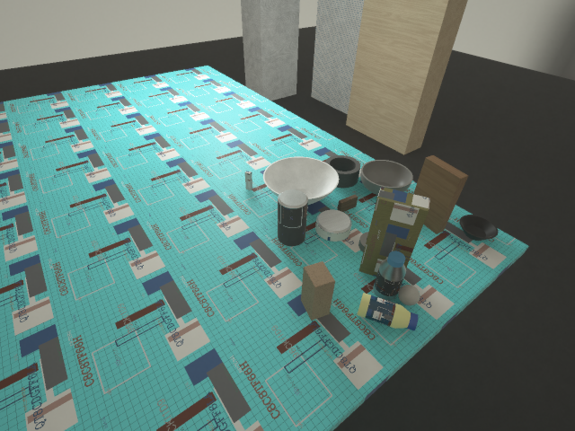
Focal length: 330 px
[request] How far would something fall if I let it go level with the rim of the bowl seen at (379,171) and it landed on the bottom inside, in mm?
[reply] 53
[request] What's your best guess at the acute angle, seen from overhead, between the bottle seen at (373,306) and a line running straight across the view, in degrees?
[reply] 22
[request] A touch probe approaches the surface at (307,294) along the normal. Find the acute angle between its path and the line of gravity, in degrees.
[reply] 90
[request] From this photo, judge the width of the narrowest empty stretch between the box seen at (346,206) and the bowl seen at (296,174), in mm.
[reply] 29
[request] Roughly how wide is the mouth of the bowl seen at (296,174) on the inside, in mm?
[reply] 192
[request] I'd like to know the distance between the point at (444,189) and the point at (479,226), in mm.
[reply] 168
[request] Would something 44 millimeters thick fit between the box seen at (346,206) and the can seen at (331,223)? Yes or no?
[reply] No
